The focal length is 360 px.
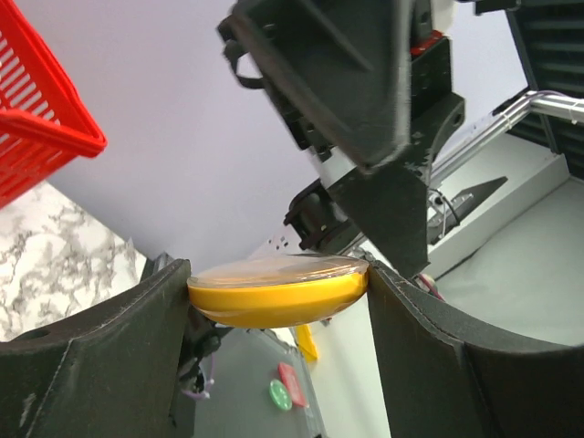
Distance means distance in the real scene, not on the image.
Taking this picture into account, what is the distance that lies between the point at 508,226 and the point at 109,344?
138.36 inches

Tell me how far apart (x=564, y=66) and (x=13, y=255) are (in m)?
3.265

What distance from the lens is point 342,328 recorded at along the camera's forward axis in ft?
9.803

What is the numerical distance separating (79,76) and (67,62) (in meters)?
0.028

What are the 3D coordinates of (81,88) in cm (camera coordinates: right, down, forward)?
(-40.0, -25.4, 66.4)

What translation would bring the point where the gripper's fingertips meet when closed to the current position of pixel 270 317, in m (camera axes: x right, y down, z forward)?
(-0.001, 0.011, -0.035)

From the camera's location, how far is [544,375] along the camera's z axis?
0.047 meters

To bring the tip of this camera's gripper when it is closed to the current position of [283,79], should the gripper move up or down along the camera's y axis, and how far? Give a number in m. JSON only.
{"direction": "up", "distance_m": 0.069}

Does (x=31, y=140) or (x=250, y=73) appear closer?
(x=31, y=140)

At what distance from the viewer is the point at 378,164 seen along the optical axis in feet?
0.342

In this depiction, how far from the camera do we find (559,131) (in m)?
2.801

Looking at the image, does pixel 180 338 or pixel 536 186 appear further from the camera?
pixel 536 186

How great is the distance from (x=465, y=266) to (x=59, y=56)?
10.214 ft

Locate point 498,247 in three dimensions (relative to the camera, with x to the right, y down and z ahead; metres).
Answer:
(1.712, 0.204, 2.972)

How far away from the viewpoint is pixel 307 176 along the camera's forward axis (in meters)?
0.849

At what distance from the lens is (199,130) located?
745 millimetres

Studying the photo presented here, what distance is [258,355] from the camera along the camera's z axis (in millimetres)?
928

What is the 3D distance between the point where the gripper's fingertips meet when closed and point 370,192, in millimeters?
84

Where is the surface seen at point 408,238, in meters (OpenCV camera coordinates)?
(0.059, 0.008, 0.185)

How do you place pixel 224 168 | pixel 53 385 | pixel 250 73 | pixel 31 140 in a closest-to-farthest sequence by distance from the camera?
pixel 53 385 < pixel 31 140 < pixel 250 73 < pixel 224 168

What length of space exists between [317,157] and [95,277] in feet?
1.856

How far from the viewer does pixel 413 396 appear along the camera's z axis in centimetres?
9.0

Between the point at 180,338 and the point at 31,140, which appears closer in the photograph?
the point at 180,338

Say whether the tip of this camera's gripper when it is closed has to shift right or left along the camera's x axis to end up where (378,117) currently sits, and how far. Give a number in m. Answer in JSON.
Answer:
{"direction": "right", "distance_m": 0.032}

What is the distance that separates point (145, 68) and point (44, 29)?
16.8 centimetres

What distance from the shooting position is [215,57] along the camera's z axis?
687 millimetres

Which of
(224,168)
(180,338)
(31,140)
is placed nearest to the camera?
(180,338)
